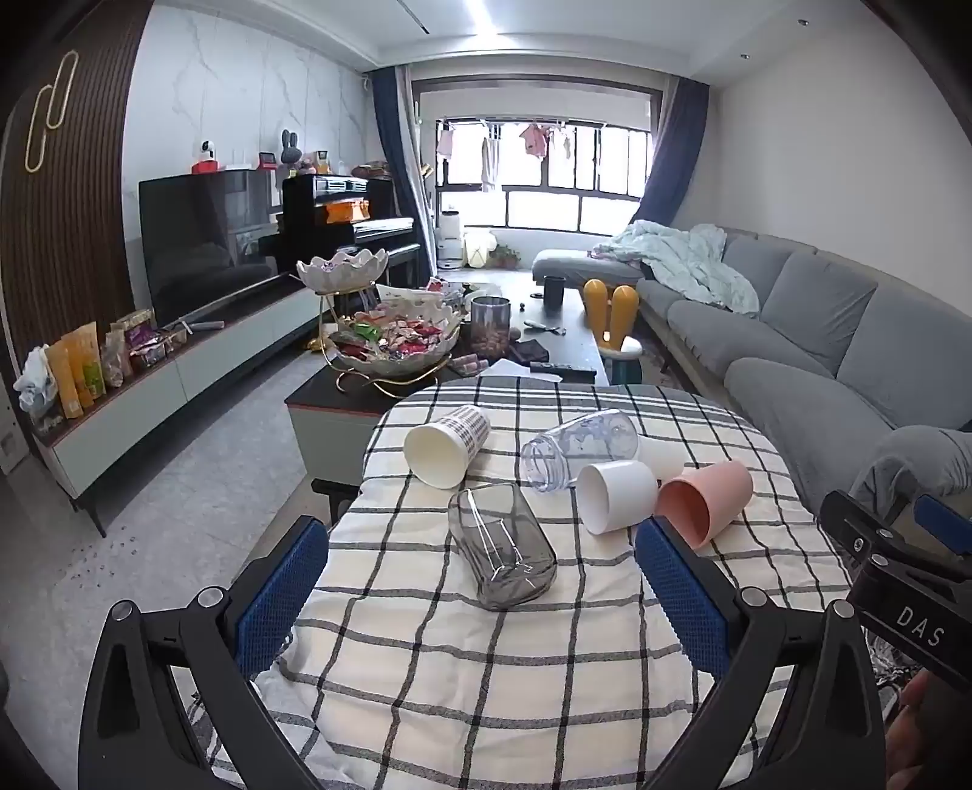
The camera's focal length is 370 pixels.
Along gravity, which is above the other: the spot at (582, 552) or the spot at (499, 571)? The spot at (499, 571).
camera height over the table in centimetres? ~28cm.
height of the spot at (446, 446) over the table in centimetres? ~5cm.
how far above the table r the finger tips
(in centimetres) ~18cm.
